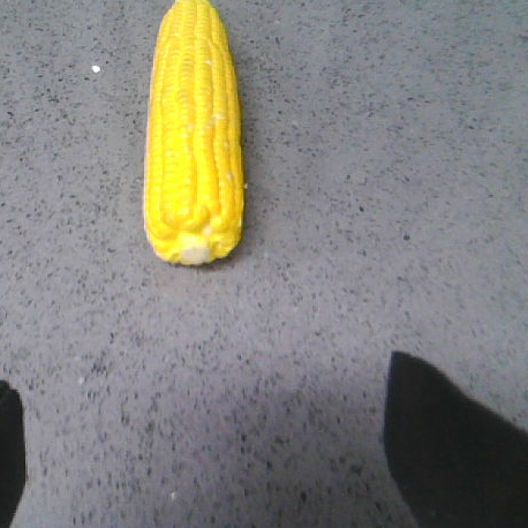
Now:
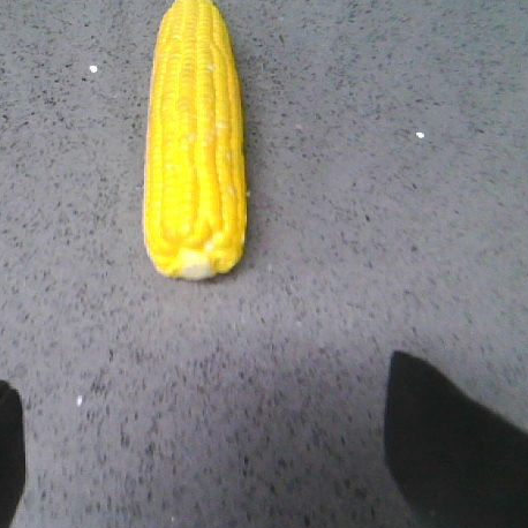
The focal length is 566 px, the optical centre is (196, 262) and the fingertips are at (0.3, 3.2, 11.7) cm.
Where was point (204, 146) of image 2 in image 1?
[202, 135]
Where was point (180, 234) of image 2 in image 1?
[179, 217]
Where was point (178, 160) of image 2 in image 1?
[177, 148]
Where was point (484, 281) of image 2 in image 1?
[475, 268]
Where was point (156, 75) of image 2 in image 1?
[156, 71]
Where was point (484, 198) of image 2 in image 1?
[474, 190]
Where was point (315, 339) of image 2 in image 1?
[310, 323]
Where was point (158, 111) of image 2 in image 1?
[158, 103]
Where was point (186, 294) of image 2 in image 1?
[185, 280]
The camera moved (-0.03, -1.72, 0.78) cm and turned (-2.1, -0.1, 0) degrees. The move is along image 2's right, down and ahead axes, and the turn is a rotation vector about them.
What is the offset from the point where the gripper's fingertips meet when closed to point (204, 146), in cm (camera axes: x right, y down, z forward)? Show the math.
Same point in image 1: (202, 135)
Lens distortion: small
Without the rotation = (202, 135) rotated by (2.1, 0.1, 0) degrees = (203, 113)
Disparity in y = 113 - 146 = -33 px
Pixels from centre = 113 - 262 = -149 px
Depth = (focal length × move down - pixels from centre × move ahead) / disparity = (566 × (-1.72) - (-149) × 0.78) / (-33) = (-973.52 - (-116.22)) / (-33) = -857.3 / (-33) = 26.0 cm
Right of the camera = (x - centre x) × depth / focal length = (204 - 196) × 26.0 / 566 = 0.4 cm
Down from the camera = (y - centre y) × depth / focal length = (146 - 262) × 26.0 / 566 = -5.3 cm
From the fingertips = (right, down, depth) - fingertips = (0.4, -5.3, 26.0) - (0.3, 3.2, 11.7) = (0.1, -8.5, 14.3) cm
Between the fingers? no
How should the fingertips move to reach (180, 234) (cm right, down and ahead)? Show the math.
Same point in image 1: (179, 217)
Lens distortion: small
Without the rotation = (179, 217) rotated by (2.1, 0.1, 0) degrees = (180, 196)
Disparity in y = 196 - 234 = -38 px
Pixels from centre = 196 - 262 = -66 px
Depth = (focal length × move down - pixels from centre × move ahead) / disparity = (566 × (-1.72) - (-66) × 0.78) / (-38) = (-973.52 - (-51.48)) / (-38) = -922.04 / (-38) = 24.3 cm
Right of the camera = (x - centre x) × depth / focal length = (180 - 196) × 24.3 / 566 = -0.7 cm
Down from the camera = (y - centre y) × depth / focal length = (234 - 262) × 24.3 / 566 = -1.2 cm
From the fingertips = (right, down, depth) - fingertips = (-0.7, -1.2, 24.3) - (0.3, 3.2, 11.7) = (-1.0, -4.4, 12.6) cm
Between the fingers? no
